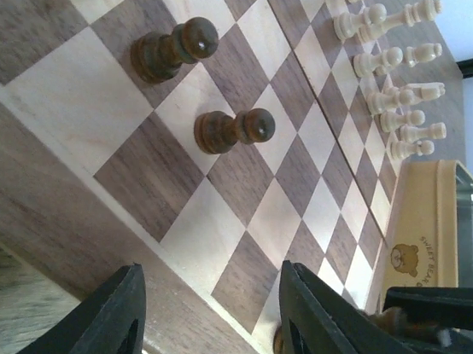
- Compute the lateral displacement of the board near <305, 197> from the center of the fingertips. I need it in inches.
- It's 1.8 inches to the right.
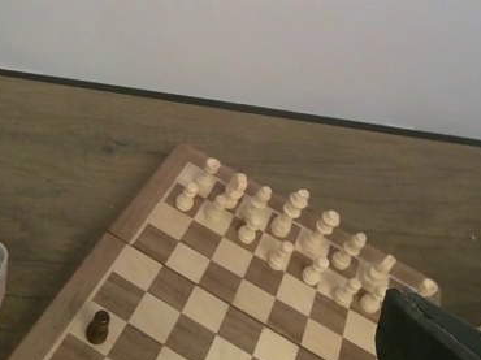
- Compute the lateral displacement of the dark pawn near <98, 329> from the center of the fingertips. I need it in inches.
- It's 2.3 inches to the left.
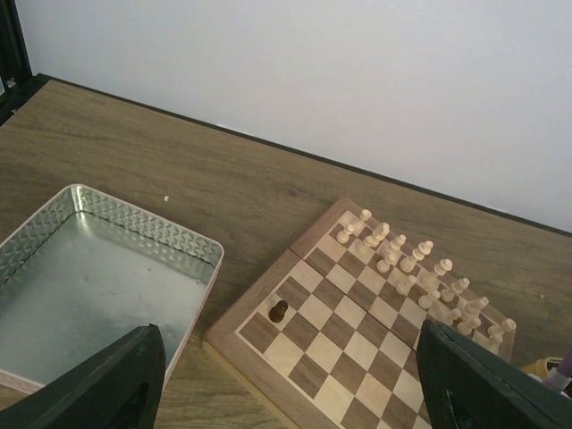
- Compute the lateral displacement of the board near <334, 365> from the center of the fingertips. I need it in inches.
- It's 1.7 inches to the right.
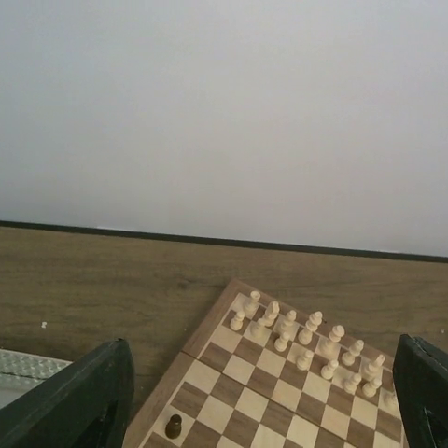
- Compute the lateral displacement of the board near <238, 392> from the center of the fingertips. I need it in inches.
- It's 1.1 inches to the left.
